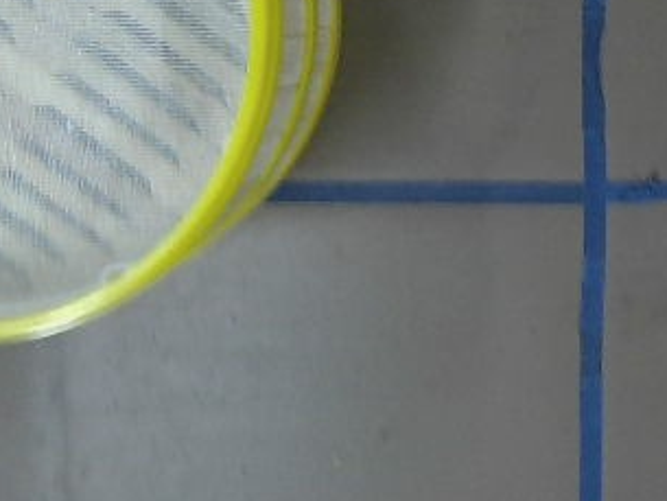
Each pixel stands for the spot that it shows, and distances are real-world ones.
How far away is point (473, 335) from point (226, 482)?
0.441ft

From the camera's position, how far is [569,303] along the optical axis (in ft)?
1.455

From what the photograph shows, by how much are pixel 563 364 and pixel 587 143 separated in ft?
0.327

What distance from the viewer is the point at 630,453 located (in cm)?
45.2

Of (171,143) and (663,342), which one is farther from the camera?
(663,342)

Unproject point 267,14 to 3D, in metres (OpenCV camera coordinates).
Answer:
(-0.020, -0.074, 0.319)

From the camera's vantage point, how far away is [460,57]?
16.94 inches

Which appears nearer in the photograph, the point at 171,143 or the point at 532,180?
the point at 171,143

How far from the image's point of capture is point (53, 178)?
1.241 ft

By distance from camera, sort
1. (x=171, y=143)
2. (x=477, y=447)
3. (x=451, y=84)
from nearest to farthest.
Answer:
(x=171, y=143) < (x=451, y=84) < (x=477, y=447)

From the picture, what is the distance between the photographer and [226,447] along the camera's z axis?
1.593 ft

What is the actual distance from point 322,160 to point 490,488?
0.168 m

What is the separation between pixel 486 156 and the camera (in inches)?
17.21

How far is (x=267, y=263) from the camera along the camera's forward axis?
46.5 centimetres

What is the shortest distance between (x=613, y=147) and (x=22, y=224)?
0.776 feet

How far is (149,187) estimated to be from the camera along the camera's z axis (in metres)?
0.373

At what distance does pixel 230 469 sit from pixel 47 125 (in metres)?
0.191

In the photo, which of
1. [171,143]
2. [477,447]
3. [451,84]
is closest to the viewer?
[171,143]

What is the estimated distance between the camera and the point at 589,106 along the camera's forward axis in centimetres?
42.5

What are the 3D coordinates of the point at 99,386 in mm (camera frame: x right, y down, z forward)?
(-105, 61, 491)

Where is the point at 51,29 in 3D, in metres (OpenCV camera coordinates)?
(-0.098, -0.078, 0.369)

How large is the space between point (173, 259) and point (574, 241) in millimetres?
183

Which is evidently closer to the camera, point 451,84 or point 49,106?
point 49,106
